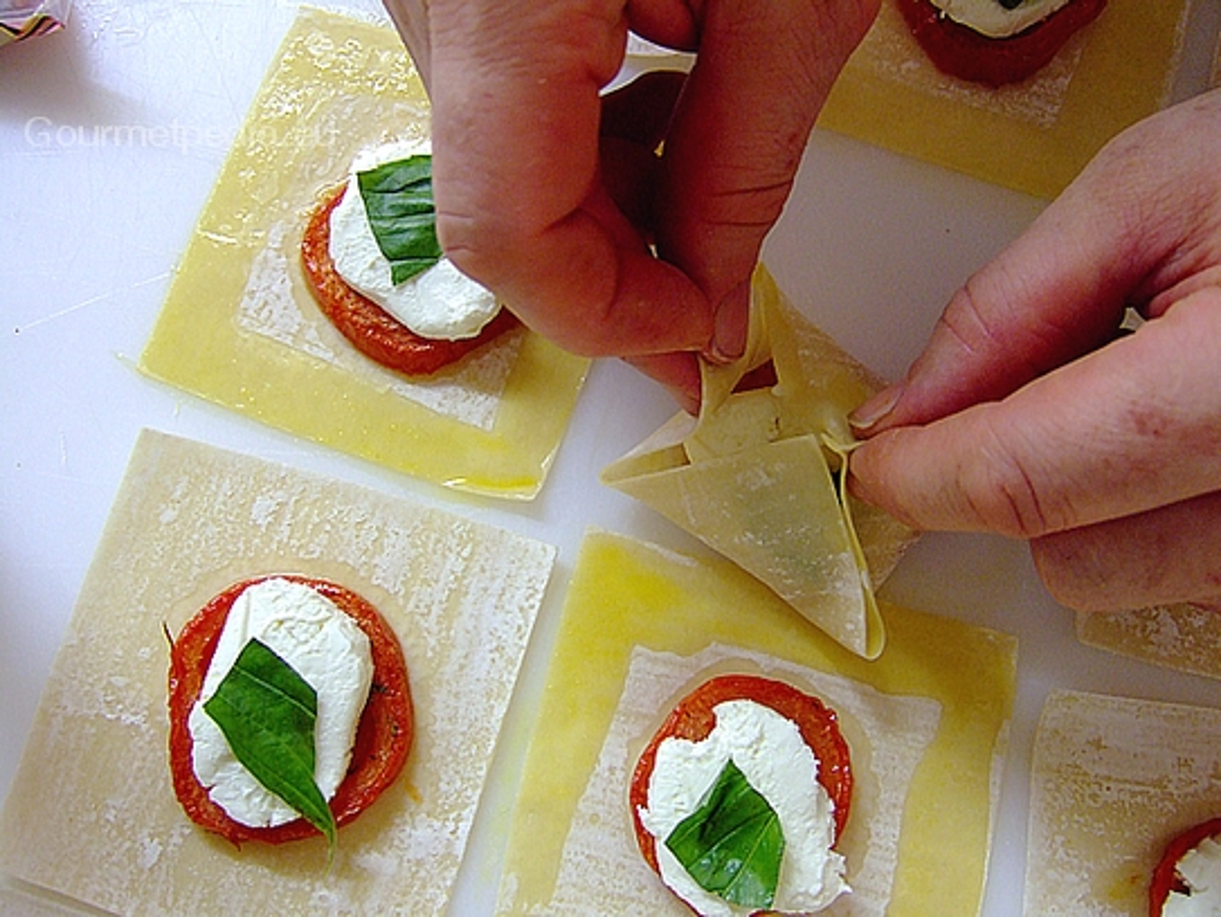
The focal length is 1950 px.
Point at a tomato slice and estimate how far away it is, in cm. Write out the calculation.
Position in the image: (369, 736)
Edge pixels: (169, 720), (412, 713)
Size in the image = sqrt((412 - 169)^2 + (720 - 713)^2) = 243 px
Physical size: about 5.2 cm
Distance from the camera = focal length * physical size / size in the image = 1950 * 5.2 / 243 = 41.7 cm
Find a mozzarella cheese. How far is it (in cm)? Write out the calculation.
Position in the image: (315, 664)
Edge pixels: (241, 823), (318, 594)
Size in the image = sqrt((318 - 241)^2 + (823 - 594)^2) = 242 px
Physical size: about 5.1 cm
Distance from the camera = focal length * physical size / size in the image = 1950 * 5.1 / 242 = 41.1 cm
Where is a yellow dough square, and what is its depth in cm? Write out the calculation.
Position in the image: (279, 320)
Edge pixels: (252, 104), (455, 486)
Size in the image = sqrt((455 - 252)^2 + (486 - 104)^2) = 433 px
Physical size: about 9.6 cm
Distance from the camera = focal length * physical size / size in the image = 1950 * 9.6 / 433 = 43.2 cm
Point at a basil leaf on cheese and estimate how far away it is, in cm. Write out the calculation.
Position in the image: (273, 729)
Edge pixels: (241, 652), (331, 846)
Size in the image = sqrt((331 - 241)^2 + (846 - 652)^2) = 214 px
Physical size: about 4.4 cm
Distance from the camera = focal length * physical size / size in the image = 1950 * 4.4 / 214 = 40.1 cm
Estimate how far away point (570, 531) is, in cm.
43.6
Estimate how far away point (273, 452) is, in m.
0.434
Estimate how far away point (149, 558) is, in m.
0.423
